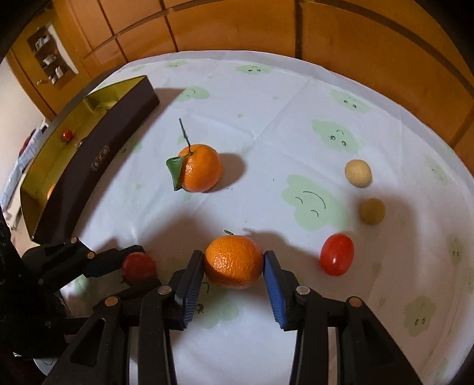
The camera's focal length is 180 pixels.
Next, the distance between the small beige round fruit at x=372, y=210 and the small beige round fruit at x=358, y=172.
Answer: 1.5 in
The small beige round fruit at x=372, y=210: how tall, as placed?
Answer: 0.7 in
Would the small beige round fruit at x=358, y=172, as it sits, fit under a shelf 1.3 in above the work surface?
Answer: Yes
